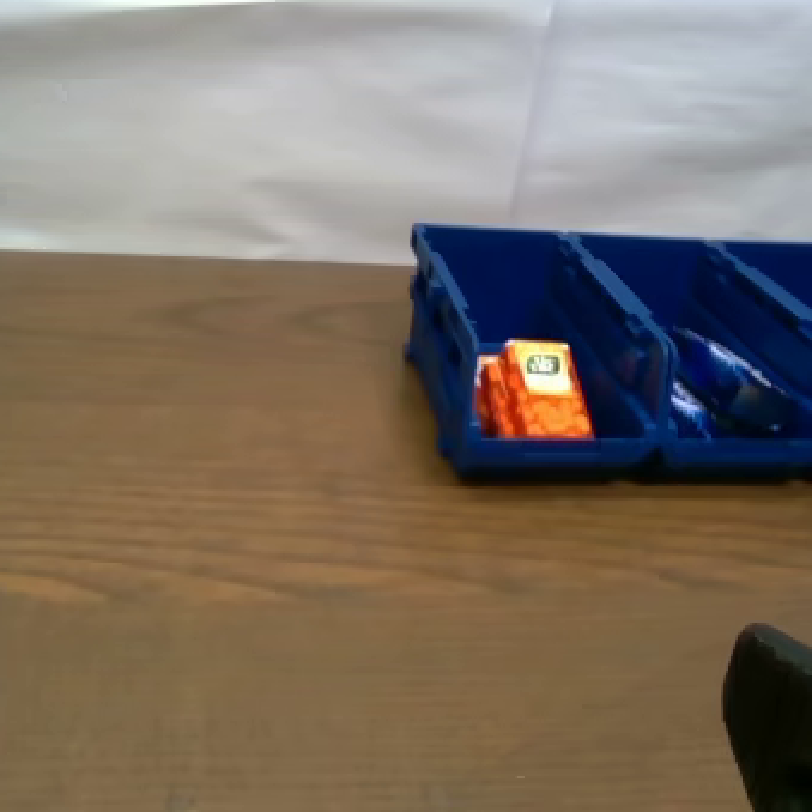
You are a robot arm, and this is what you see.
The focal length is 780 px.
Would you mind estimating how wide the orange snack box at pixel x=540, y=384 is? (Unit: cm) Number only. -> 4.0
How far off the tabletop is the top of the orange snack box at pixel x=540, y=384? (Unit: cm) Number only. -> 5.3
